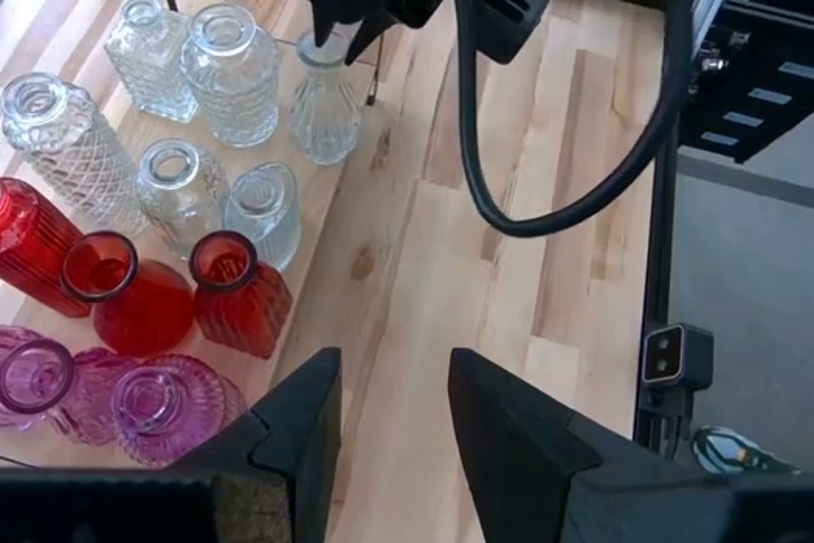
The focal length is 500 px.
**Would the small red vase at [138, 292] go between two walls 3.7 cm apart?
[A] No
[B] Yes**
A

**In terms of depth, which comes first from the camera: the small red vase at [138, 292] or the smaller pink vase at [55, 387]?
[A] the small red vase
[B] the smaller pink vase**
B

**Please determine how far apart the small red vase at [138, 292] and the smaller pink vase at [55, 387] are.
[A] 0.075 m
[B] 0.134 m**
A

